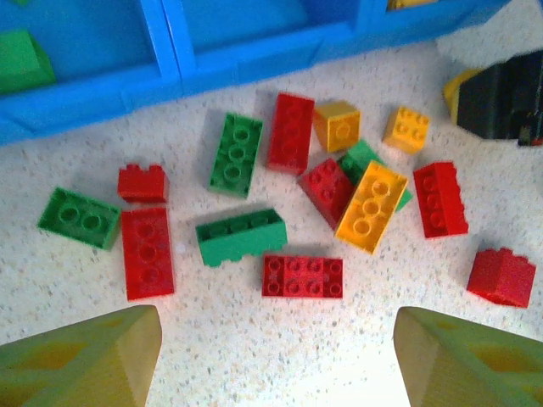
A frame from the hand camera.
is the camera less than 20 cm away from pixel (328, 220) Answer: No
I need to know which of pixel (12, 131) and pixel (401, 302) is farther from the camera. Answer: Pixel (401, 302) is deeper.
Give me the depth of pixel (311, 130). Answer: Roughly 29.8 cm.
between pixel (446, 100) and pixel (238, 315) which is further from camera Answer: Pixel (446, 100) is farther.
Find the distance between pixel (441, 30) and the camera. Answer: I'd say 31.0 cm.
